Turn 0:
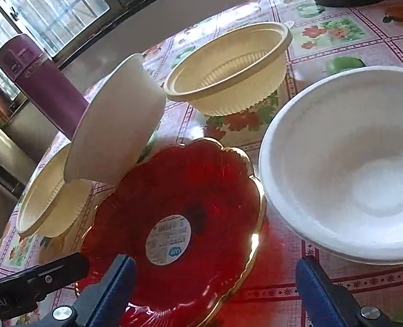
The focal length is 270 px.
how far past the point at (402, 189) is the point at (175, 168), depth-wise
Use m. Around 0.097 m
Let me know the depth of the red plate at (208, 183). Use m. Around 0.212 m
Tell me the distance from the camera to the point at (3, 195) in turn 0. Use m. Around 1.852 m
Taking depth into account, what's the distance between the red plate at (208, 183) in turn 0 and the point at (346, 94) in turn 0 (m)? Around 0.123 m
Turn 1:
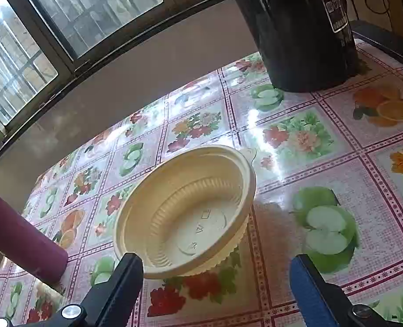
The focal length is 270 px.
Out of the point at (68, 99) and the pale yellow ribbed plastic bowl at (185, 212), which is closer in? The pale yellow ribbed plastic bowl at (185, 212)
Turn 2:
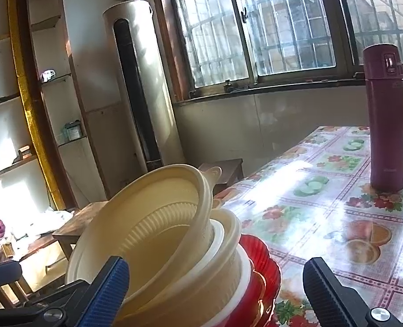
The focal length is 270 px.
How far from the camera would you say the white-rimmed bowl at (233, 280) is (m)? Around 0.170 m
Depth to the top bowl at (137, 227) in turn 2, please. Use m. Around 0.253 m
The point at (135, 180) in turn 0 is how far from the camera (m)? Around 0.236 m
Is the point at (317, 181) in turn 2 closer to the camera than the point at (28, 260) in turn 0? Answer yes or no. No
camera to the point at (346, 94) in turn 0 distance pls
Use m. Around 0.159 m
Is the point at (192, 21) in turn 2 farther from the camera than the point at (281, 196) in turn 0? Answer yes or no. Yes
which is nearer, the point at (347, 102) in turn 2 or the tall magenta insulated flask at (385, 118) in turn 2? The tall magenta insulated flask at (385, 118) in turn 2
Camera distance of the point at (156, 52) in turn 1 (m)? Around 1.112 m
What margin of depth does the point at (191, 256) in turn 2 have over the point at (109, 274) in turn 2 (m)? Around 0.054 m
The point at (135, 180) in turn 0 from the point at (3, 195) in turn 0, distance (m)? Around 2.311 m
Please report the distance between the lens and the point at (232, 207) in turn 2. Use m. Around 0.416 m
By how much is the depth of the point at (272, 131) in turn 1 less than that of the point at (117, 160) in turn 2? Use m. 1.829 m
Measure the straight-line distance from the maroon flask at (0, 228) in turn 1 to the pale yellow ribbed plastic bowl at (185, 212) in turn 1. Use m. Around 0.244 m
